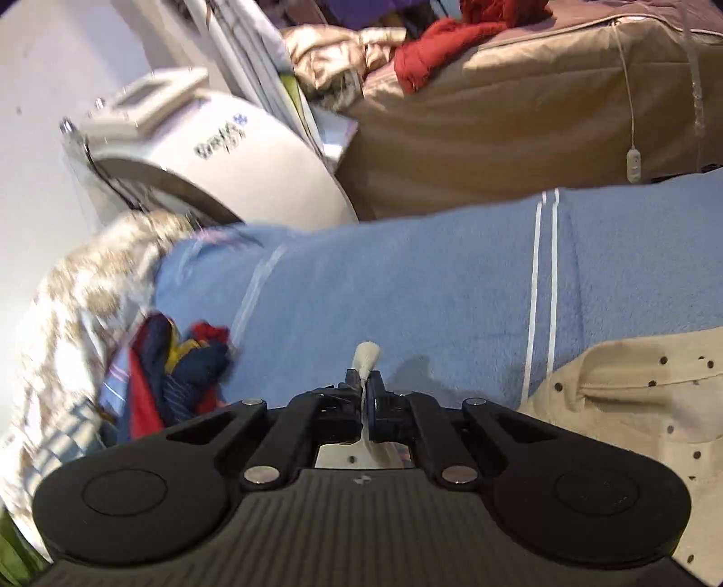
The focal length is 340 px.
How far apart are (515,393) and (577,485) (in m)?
0.137

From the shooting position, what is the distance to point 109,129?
1.957 ft

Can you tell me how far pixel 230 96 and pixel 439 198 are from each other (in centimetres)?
71.5

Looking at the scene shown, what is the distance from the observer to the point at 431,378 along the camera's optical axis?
21.3cm

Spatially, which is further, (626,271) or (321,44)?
(321,44)

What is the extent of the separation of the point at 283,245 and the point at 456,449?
1.292 ft

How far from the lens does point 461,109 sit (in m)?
0.746

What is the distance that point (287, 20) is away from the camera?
1.382 meters

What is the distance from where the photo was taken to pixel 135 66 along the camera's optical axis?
31.45 inches

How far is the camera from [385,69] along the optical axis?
84.4 cm

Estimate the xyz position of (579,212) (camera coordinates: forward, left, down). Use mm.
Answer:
(215, -164, -65)

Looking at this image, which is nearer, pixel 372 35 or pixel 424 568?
pixel 424 568

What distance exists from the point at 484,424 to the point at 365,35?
138.0 cm

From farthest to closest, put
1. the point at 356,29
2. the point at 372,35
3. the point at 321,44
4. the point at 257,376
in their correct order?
the point at 356,29 > the point at 372,35 > the point at 321,44 > the point at 257,376

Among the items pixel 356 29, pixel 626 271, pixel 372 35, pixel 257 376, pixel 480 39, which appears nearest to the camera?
pixel 626 271

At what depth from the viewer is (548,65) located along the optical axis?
55.4 cm

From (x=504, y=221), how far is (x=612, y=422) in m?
0.178

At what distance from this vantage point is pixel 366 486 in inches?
2.13

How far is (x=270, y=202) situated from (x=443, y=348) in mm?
683

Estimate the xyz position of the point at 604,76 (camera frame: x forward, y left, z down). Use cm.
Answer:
(50.1, -55.6, -51.2)

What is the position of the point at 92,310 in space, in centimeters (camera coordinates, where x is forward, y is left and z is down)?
(52.4, 55.4, 2.7)

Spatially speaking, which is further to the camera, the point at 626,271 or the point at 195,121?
the point at 195,121

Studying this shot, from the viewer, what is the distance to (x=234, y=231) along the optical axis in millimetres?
589
